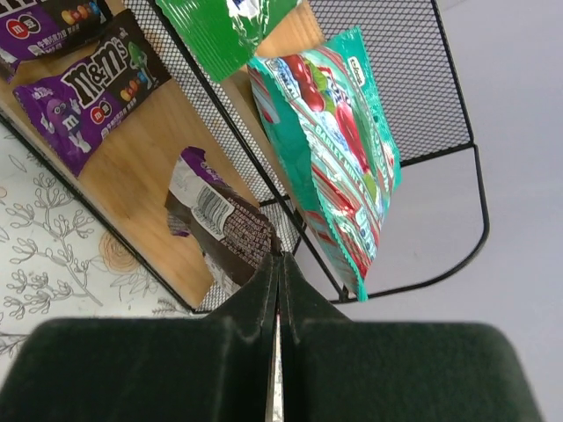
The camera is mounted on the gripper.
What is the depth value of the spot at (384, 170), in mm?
255 mm

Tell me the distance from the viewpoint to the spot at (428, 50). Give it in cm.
26.2 cm

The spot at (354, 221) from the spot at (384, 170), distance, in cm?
9.0 cm

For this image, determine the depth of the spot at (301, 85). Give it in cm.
17.1 cm

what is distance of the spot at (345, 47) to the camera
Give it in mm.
245 mm

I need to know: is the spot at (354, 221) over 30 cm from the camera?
no

